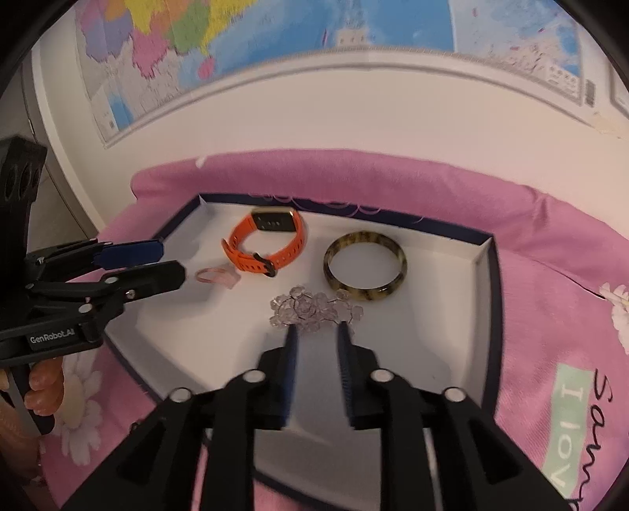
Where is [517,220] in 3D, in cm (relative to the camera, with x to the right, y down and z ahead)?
(19.7, -5.1, 17.1)

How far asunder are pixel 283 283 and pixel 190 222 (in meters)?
0.15

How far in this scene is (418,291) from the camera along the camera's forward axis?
15.6 centimetres

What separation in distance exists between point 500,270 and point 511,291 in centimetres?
4.0

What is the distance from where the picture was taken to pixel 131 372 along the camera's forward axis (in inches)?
4.54

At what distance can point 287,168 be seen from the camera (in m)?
0.26

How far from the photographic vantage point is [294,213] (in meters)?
0.20

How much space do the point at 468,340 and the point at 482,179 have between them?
154mm

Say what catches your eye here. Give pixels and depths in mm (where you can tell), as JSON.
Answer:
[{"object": "small pink ring", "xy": [218, 277]}, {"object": "map", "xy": [275, 59]}, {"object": "clear bead bracelet", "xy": [315, 307]}, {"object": "orange watch", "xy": [267, 244], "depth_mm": 210}, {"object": "tortoiseshell bangle", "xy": [366, 267]}]

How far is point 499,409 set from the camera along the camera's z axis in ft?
0.31

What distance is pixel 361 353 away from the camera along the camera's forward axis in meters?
0.09

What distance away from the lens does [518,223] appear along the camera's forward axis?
17.1 cm

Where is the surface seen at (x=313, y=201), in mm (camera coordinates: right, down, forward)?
(-2, -59, 195)

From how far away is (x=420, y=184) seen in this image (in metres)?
0.20

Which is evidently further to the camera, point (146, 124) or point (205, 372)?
point (146, 124)

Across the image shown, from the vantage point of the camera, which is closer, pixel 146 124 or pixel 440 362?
pixel 440 362

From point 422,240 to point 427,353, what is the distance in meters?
0.09

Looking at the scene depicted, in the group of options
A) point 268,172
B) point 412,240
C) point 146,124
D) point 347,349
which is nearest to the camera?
point 347,349
